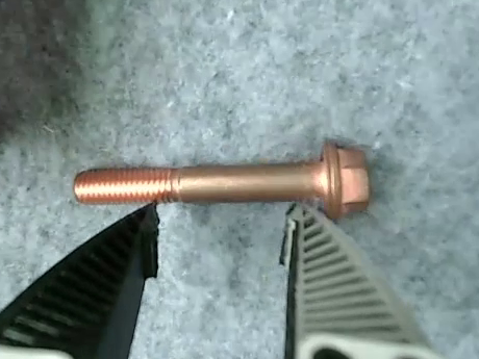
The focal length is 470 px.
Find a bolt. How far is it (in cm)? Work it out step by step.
Pixel: (219, 182)
Endpoints: (74, 180), (369, 180)
Apparent span = 369 - 74 = 295 px
True span ~ 7.7 cm
Distance from the camera = focal length * true span / apparent span = 470 * 7.7 / 295 = 12.3 cm
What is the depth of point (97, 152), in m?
0.128
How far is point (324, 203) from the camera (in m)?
0.120
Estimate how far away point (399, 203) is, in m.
0.123
